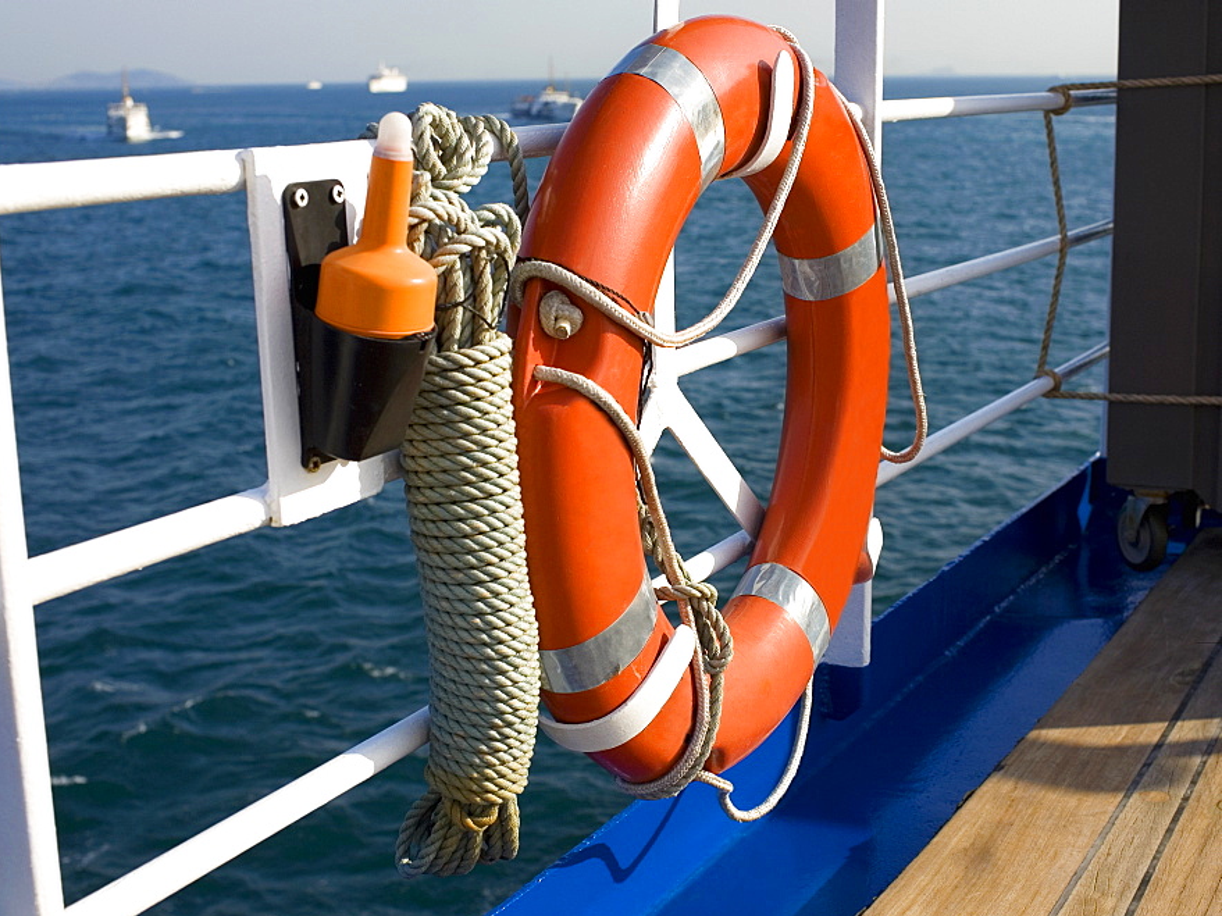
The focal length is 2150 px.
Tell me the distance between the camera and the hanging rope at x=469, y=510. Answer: 1.94m
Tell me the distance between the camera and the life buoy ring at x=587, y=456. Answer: 2.11m
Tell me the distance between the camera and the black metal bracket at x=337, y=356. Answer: 1.82m
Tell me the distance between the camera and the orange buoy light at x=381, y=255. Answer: 1.80m
